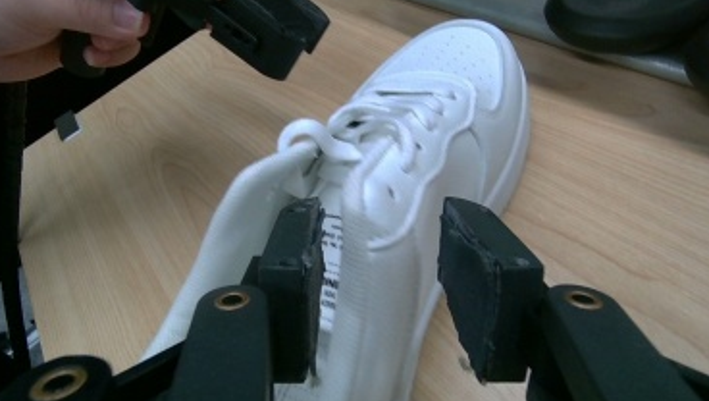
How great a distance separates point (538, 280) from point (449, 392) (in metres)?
0.124

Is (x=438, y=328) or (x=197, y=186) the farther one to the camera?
(x=197, y=186)

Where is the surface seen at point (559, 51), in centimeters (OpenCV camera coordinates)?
(13.8, -10.0, 28.5)

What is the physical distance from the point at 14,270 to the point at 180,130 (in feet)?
0.541

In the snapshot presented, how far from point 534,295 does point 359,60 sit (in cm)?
30.1

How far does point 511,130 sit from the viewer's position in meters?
0.205

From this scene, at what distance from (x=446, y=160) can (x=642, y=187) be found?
115 mm

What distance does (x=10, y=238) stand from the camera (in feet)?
1.044

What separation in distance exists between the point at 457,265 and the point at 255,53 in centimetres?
15.3

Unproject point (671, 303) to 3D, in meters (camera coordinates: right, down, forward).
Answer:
(0.132, 0.043, 0.174)

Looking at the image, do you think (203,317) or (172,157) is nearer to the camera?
(203,317)

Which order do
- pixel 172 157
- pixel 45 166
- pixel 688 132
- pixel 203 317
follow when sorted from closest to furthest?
pixel 203 317 < pixel 688 132 < pixel 172 157 < pixel 45 166

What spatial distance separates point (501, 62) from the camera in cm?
21.1

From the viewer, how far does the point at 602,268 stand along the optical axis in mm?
190

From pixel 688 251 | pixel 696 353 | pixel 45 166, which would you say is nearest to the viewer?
pixel 696 353

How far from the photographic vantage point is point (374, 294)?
13.3 cm

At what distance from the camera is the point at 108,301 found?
0.852 ft

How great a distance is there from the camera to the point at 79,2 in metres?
0.194

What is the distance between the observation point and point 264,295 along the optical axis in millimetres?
70

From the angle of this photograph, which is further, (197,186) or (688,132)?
(197,186)

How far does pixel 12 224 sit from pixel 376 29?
12.98 inches

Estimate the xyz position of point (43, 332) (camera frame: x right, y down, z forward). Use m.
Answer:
(-0.198, 0.084, 0.260)

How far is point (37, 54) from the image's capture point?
0.224 m
